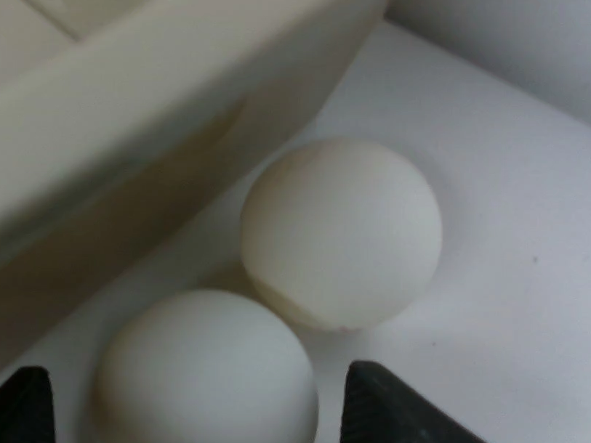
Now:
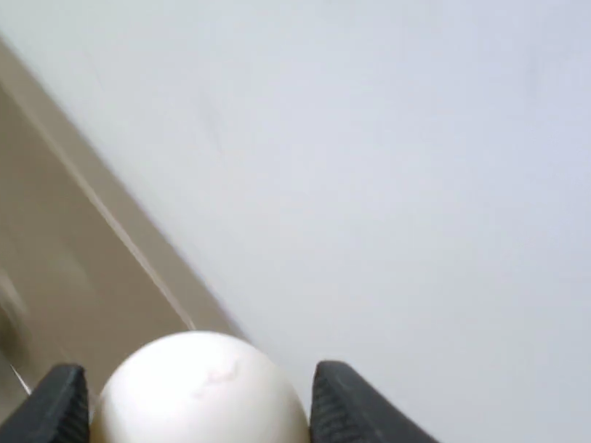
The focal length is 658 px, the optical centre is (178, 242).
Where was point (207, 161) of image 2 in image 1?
out of view
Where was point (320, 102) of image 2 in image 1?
out of view
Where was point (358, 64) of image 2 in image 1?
out of view
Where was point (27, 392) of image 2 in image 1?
[195, 25]
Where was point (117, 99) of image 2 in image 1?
out of view
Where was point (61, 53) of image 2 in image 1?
out of view
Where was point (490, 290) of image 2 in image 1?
out of view
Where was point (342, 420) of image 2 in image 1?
on the gripper
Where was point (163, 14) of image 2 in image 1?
out of view
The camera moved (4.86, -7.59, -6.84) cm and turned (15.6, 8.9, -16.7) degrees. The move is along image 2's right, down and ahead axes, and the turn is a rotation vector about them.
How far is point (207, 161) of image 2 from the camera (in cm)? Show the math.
Same point in image 1: out of view, so can't triangulate
Depth ≈ 23.1 cm
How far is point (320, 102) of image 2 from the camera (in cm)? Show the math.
Same point in image 1: out of view, so can't triangulate
Depth ≈ 18.7 cm
